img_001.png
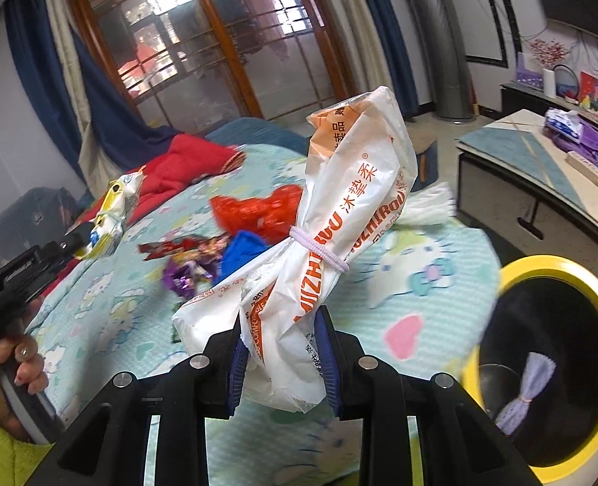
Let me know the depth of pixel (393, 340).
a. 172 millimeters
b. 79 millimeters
a

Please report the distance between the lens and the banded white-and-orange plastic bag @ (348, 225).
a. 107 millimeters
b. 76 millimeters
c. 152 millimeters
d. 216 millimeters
a

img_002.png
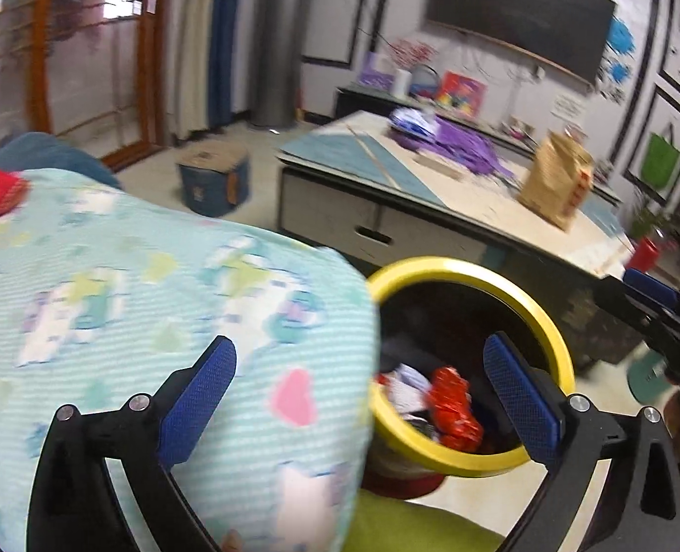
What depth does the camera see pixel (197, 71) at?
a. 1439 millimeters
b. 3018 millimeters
a

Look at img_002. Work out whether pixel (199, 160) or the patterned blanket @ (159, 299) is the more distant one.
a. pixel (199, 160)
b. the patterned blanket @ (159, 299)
a

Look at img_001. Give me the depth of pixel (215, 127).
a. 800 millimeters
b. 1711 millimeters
b

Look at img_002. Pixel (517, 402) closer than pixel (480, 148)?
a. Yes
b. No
a

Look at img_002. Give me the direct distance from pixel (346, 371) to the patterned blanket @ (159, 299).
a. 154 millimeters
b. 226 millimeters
a

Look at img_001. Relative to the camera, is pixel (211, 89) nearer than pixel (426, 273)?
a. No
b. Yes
a

